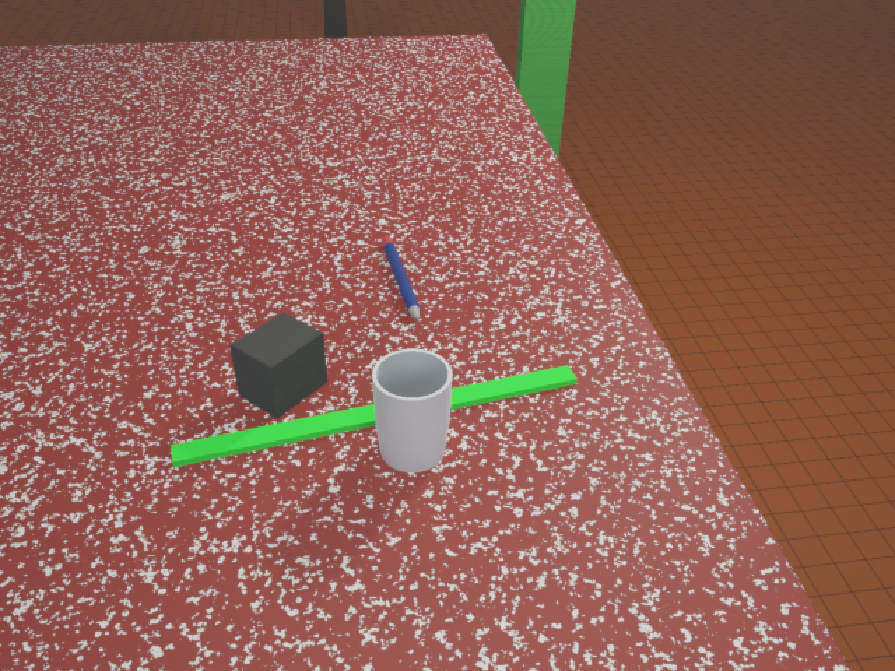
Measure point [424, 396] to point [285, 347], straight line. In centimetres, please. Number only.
9.6
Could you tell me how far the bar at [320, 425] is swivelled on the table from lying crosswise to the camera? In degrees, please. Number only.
18
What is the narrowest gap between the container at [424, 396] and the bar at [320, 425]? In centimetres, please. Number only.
0.7
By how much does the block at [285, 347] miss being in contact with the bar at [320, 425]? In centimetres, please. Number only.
0.8
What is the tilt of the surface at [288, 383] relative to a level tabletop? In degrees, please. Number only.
90
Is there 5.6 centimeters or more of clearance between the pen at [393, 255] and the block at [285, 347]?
Yes
